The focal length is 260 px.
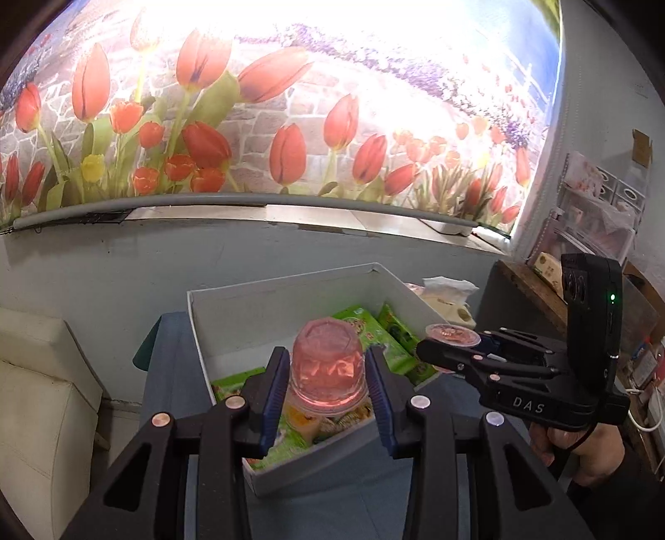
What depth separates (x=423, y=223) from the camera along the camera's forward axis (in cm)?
66.8

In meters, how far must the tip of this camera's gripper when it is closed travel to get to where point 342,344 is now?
0.022

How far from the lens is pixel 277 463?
0.456 feet

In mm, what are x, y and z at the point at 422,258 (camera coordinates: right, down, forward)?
(224, -71, 581)

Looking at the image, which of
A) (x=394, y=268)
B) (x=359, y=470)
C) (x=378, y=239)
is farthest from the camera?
(x=394, y=268)

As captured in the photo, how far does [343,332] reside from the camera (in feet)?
0.389

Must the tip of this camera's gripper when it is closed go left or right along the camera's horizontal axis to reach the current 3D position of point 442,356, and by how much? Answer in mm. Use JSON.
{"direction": "right", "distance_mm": 82}

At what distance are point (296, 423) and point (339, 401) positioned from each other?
7.07 inches

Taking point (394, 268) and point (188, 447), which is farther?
point (394, 268)

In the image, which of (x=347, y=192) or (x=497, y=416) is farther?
(x=347, y=192)

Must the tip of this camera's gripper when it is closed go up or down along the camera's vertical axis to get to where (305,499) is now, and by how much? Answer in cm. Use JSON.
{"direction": "down", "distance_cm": 19.1}

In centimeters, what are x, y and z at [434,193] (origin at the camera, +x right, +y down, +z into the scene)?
(23.6, -20.9, 50.6)

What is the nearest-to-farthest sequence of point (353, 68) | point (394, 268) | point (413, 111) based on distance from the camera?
1. point (353, 68)
2. point (413, 111)
3. point (394, 268)

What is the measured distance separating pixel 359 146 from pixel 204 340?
0.390 meters

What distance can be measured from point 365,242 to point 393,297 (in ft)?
0.561

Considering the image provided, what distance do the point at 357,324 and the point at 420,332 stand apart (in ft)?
0.328

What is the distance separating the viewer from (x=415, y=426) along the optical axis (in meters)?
0.070

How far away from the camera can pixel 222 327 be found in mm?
309

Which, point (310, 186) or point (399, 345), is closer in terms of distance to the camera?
point (399, 345)

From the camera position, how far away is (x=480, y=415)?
32.6cm

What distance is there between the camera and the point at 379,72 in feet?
0.999

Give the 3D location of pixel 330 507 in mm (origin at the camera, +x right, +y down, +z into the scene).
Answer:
(2, 235, 198)

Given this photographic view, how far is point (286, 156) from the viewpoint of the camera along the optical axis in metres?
0.363

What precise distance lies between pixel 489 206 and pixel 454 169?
21.7 cm

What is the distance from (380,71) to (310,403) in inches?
18.33

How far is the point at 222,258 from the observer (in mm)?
453

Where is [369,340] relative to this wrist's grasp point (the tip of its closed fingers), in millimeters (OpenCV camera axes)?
(62, 45, 243)
